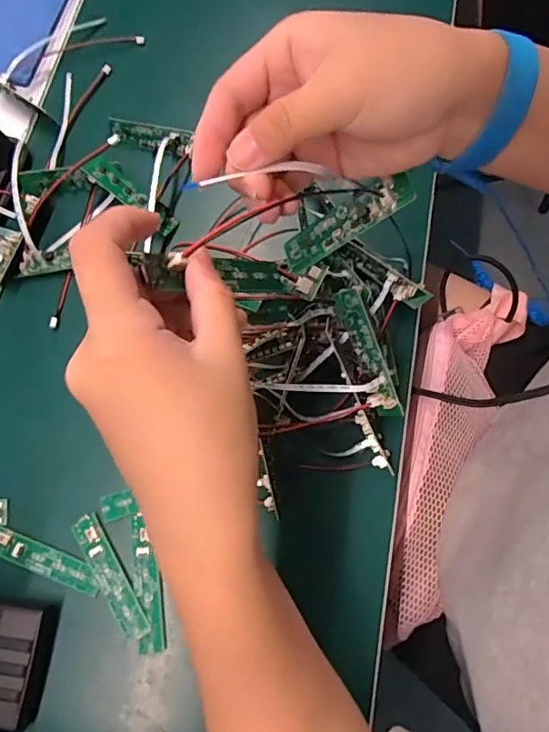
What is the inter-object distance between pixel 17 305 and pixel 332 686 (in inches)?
13.27

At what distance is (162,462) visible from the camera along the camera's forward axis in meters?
0.191

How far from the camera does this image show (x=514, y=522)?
0.289 meters

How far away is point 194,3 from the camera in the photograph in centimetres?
48.4

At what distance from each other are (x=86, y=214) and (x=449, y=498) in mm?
370

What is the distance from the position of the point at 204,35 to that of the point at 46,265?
0.271m

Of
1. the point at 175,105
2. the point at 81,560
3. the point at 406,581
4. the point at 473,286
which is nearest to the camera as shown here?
the point at 81,560

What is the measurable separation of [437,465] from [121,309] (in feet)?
1.004

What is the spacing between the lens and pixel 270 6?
1.587ft

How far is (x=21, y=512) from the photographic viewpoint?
357 mm

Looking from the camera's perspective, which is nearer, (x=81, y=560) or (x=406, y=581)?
(x=81, y=560)

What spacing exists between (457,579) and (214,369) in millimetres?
220

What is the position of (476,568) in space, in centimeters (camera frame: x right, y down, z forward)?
(11.5, 11.5, 29.3)

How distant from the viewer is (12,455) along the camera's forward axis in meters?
0.371

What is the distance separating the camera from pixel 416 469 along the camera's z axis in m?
0.398

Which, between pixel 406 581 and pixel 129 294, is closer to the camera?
pixel 129 294

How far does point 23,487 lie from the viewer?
363 mm

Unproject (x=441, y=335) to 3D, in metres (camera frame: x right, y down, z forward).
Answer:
(0.146, -0.027, 0.443)

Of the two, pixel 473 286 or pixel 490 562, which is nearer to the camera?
pixel 490 562

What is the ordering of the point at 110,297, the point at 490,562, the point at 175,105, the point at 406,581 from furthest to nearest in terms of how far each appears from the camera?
the point at 175,105 → the point at 406,581 → the point at 490,562 → the point at 110,297

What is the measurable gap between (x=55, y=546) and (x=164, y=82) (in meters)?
0.402

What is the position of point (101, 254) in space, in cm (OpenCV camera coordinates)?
(-5.8, -3.8, 17.3)

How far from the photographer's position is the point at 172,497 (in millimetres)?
198
